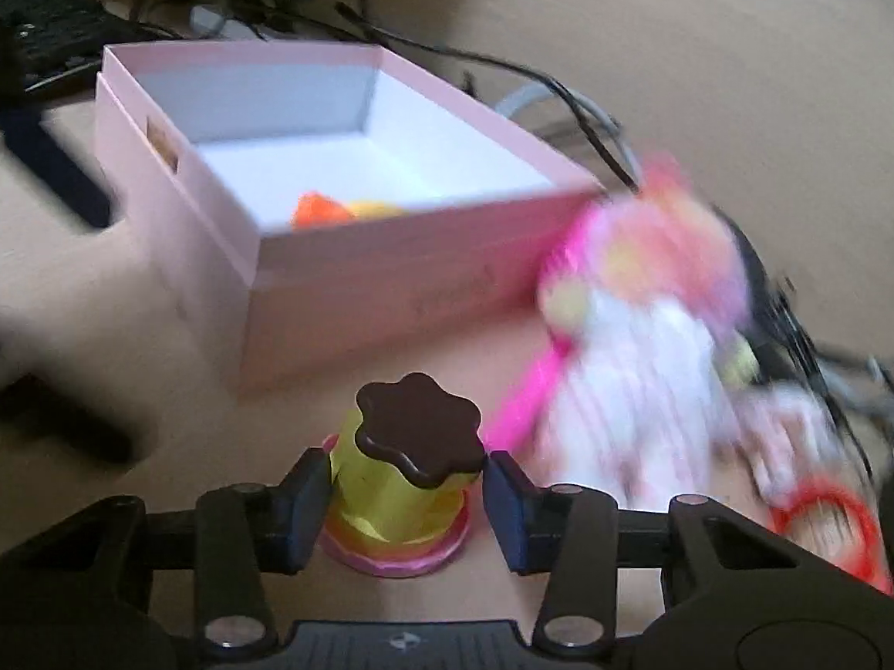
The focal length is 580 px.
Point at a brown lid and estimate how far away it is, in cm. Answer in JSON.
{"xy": [409, 467], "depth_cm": 12.4}
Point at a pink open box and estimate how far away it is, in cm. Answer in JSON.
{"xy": [396, 267], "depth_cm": 20.6}
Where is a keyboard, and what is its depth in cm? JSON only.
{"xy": [41, 12], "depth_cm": 35.6}
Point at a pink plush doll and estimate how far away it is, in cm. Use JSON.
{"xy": [636, 345], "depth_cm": 19.9}
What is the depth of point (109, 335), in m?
0.199
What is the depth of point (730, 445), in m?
0.253
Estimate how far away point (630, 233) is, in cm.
22.5
